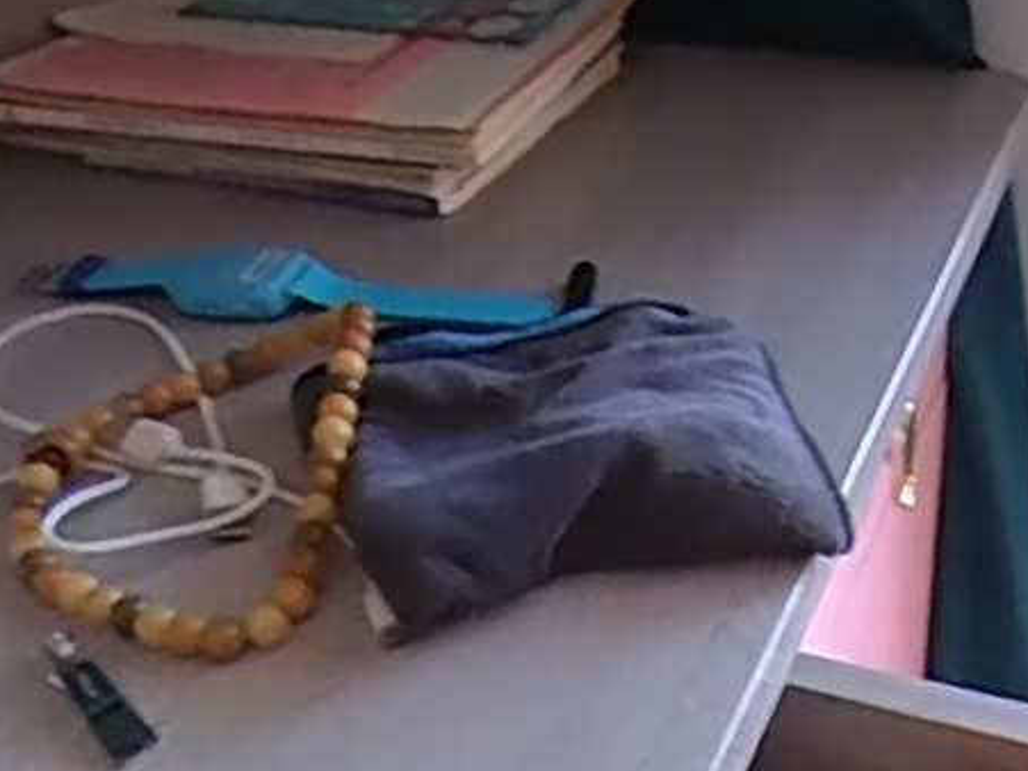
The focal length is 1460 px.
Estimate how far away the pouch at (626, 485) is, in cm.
47.6
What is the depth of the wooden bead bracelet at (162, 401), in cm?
47.3
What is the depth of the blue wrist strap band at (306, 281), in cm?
59.2
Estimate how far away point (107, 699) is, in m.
0.40
